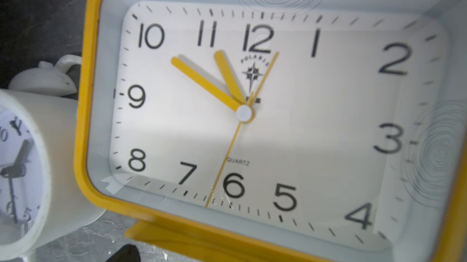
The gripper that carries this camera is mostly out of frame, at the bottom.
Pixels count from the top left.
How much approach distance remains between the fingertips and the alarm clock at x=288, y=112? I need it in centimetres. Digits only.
2.0

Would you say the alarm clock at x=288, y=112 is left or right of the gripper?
right

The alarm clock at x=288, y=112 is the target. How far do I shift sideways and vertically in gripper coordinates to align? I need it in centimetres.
2.8 to the right, 6.3 up

